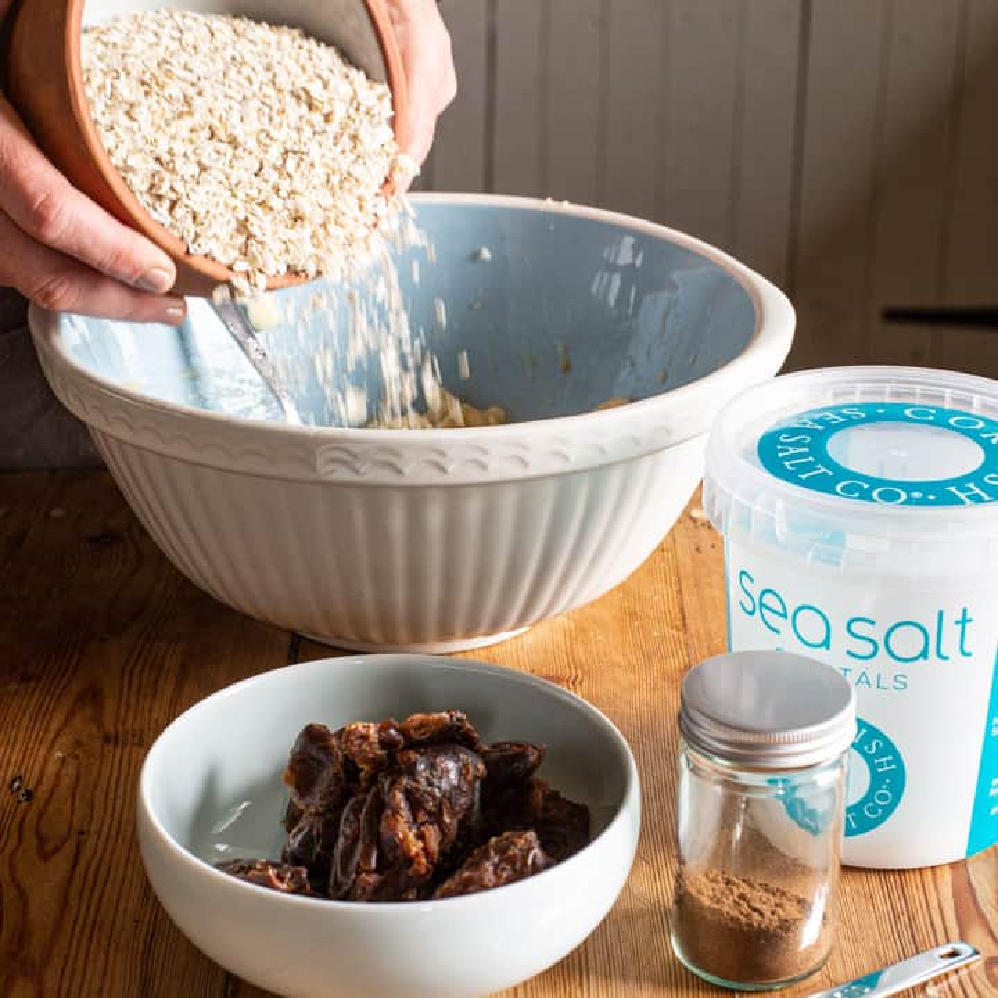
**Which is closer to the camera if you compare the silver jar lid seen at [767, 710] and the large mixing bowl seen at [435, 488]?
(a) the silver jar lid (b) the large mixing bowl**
(a) the silver jar lid

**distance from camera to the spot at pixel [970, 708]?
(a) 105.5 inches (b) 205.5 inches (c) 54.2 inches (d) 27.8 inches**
(d) 27.8 inches

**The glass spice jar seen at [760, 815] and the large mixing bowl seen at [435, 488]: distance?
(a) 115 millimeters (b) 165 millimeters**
(b) 165 millimeters

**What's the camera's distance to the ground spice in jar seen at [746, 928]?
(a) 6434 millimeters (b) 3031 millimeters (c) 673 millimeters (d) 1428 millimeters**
(c) 673 millimeters

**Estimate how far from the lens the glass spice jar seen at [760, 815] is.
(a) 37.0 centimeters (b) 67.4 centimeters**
(b) 67.4 centimeters

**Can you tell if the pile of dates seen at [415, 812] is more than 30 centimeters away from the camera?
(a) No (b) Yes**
(b) Yes

